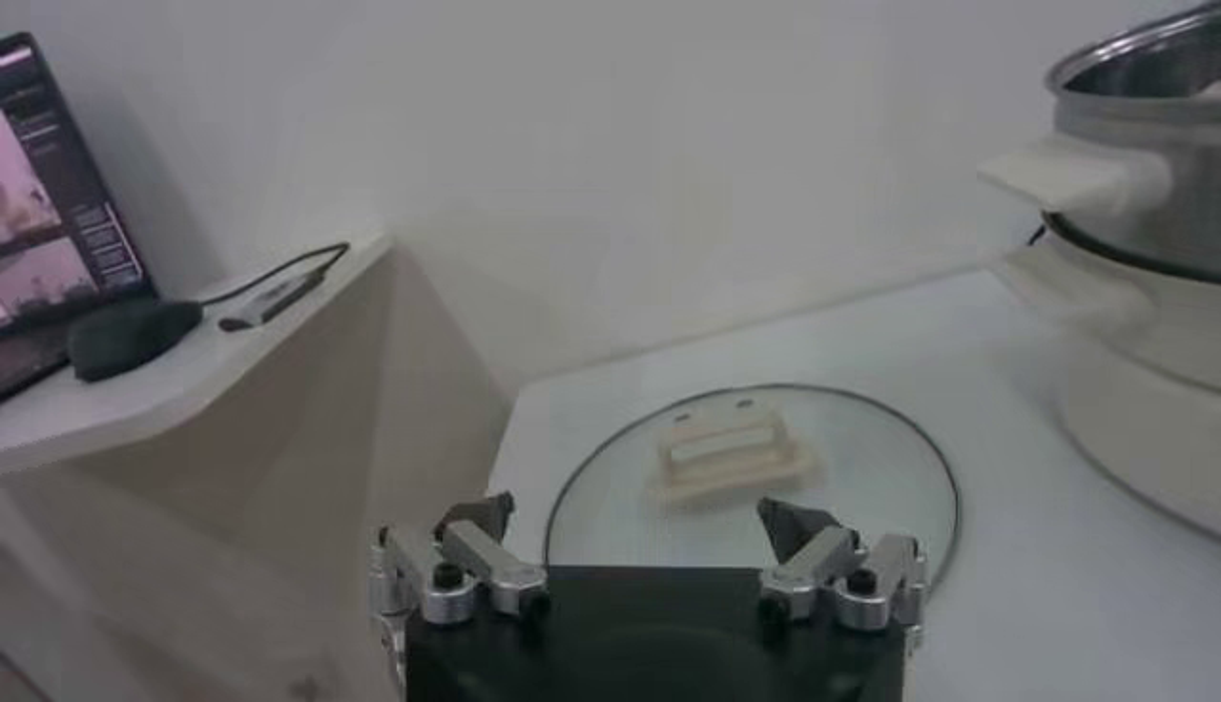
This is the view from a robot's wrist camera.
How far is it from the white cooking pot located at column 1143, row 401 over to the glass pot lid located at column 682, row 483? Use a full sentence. distance from the white cooking pot located at column 1143, row 401 to the glass pot lid located at column 682, row 483 is roughly 0.255 meters
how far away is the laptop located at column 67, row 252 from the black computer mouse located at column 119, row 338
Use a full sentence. The straight-line distance between the black computer mouse located at column 119, row 338 and the laptop located at column 67, row 252 is 0.243 meters.
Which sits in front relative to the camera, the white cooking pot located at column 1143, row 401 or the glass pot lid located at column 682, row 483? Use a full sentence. Between the white cooking pot located at column 1143, row 401 and the glass pot lid located at column 682, row 483, the one closer to the camera is the white cooking pot.
